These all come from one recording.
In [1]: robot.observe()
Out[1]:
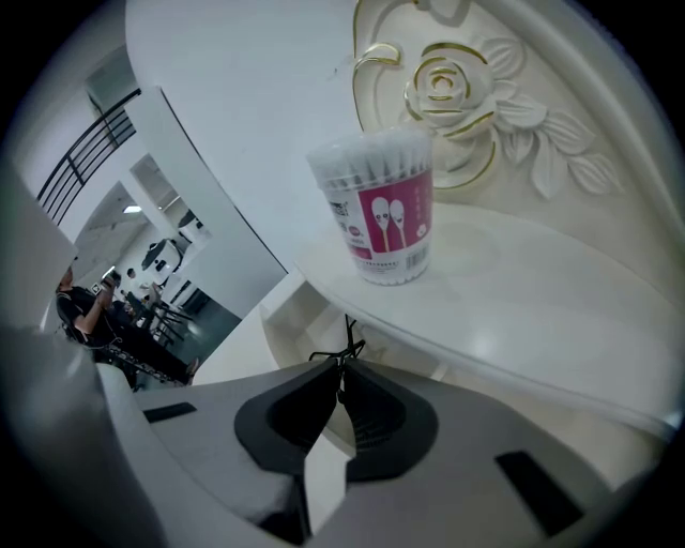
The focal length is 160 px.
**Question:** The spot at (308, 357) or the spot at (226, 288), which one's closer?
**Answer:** The spot at (308, 357).

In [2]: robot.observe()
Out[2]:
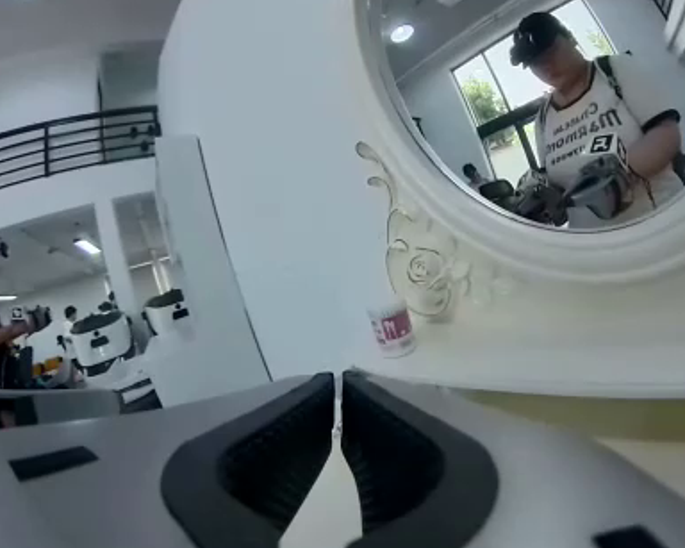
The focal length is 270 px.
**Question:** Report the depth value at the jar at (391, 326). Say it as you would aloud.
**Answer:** Thirty-five centimetres.

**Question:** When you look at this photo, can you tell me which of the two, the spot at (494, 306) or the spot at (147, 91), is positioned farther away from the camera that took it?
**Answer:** The spot at (147, 91).

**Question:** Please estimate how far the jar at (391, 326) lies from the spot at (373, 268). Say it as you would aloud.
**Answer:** Twenty-two centimetres.

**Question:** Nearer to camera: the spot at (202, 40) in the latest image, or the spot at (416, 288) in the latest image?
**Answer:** The spot at (416, 288) in the latest image.

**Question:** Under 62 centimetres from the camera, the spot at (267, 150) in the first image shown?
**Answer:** Yes.

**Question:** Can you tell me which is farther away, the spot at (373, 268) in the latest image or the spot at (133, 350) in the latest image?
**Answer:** The spot at (133, 350) in the latest image.

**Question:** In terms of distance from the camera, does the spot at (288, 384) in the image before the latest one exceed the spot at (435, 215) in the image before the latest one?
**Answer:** No.

